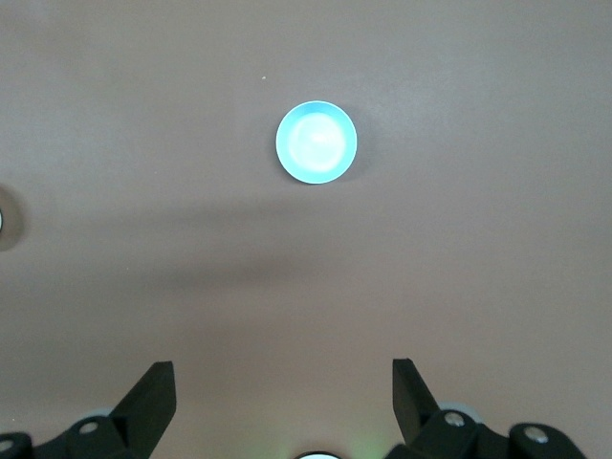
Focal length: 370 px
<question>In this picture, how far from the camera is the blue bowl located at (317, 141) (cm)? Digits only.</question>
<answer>57.8</answer>
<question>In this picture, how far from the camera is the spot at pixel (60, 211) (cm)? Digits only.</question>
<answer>62.4</answer>
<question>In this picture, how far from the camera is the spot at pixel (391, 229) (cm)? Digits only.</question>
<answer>61.1</answer>
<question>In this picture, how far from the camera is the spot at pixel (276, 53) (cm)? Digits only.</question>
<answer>56.1</answer>
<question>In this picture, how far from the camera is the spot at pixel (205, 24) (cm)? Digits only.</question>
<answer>55.4</answer>
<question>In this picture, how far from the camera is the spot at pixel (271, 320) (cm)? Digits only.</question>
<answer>64.8</answer>
